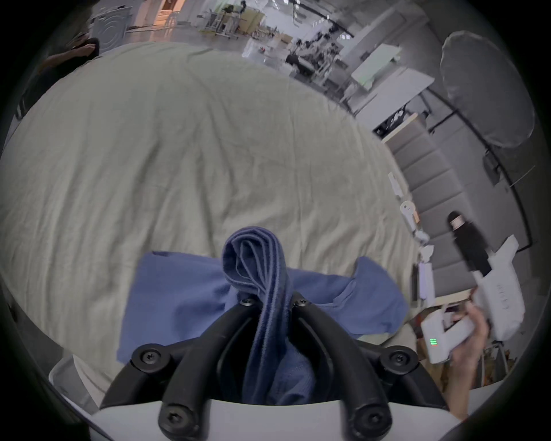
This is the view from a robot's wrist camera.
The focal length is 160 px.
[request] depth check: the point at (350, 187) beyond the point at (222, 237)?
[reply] Yes.
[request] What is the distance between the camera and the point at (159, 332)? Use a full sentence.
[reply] The distance between the lens and the point at (159, 332) is 117 mm.
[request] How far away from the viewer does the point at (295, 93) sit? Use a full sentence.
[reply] The camera sees the point at (295, 93) at a depth of 565 mm.
